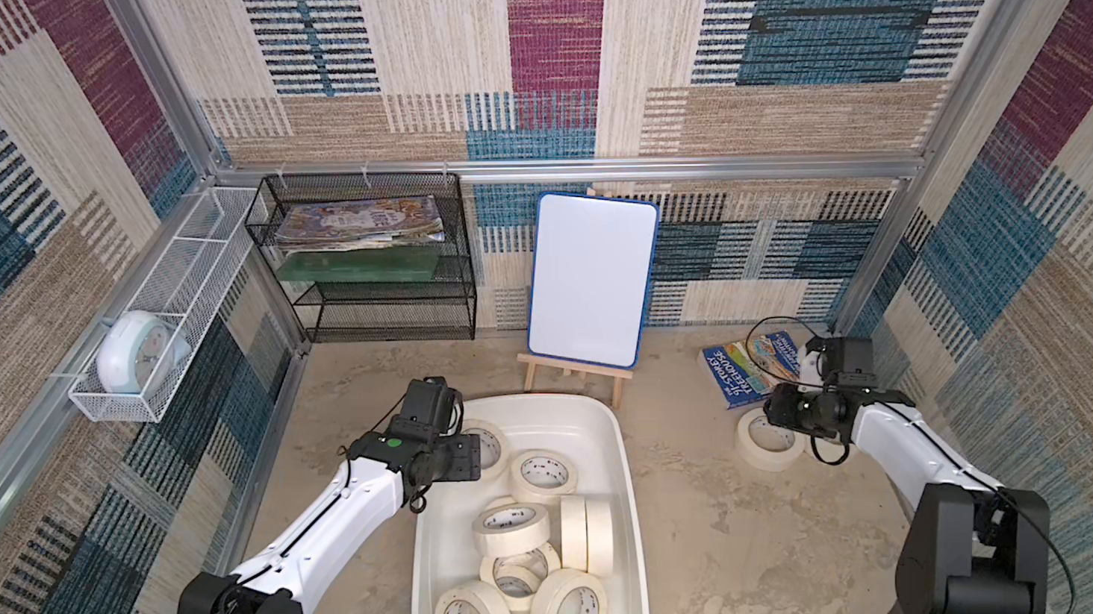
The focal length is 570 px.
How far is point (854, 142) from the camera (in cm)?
96.0
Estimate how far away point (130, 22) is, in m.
0.767
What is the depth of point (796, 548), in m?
0.922
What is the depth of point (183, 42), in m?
0.818
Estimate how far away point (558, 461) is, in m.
0.982
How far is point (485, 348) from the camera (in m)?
1.218
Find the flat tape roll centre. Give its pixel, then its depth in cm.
(512, 528), 81.5 cm
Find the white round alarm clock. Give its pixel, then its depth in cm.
(136, 353), 63.4 cm
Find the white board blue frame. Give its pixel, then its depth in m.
(591, 268), 1.013 m
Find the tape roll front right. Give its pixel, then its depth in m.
(568, 609), 0.848 m
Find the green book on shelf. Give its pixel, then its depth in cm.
(316, 262), 101.2 cm
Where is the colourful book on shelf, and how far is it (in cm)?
(314, 224), 85.7 cm
